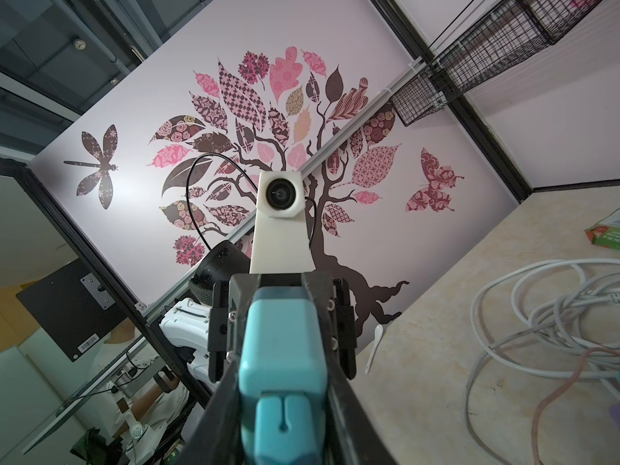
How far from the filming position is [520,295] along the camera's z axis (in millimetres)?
531

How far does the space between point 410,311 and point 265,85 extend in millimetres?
684

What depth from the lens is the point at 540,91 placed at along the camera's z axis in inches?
24.52

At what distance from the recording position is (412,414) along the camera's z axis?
1.595 feet

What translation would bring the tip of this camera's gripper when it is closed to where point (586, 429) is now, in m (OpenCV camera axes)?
(0.320, 0.161, 0.247)

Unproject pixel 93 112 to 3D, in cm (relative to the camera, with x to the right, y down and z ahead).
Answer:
(-58.4, -30.4, 63.1)

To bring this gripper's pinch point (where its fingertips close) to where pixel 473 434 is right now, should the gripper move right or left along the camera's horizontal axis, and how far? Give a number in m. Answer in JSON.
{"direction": "right", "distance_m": 0.237}

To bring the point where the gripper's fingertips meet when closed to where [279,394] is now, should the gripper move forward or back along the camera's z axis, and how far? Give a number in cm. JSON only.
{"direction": "back", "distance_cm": 2.2}

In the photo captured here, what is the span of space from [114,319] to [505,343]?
96.9 cm

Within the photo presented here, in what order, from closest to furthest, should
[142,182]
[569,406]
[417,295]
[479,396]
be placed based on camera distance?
[569,406], [479,396], [142,182], [417,295]

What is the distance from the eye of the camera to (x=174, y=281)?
695 mm

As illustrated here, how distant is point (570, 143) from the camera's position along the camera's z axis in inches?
25.44

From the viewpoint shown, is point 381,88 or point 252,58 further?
point 381,88

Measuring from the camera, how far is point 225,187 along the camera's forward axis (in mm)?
700

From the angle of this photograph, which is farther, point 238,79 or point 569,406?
point 238,79

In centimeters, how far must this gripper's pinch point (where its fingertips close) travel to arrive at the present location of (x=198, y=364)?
43.2

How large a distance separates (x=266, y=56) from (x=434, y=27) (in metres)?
0.44

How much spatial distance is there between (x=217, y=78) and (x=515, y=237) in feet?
2.74

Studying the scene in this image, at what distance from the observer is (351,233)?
2.507 ft

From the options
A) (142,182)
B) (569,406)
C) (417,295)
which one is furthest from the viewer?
(417,295)

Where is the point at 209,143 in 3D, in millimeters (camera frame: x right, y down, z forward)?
(-280, -231, 686)

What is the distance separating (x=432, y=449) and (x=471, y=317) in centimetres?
22.8

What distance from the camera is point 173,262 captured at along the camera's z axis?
69.1cm

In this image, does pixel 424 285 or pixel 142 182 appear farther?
pixel 424 285

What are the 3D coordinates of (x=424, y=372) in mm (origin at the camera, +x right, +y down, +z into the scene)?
(213, 249, 537)

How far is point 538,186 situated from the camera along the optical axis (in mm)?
783

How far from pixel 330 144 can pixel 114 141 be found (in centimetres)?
58.9
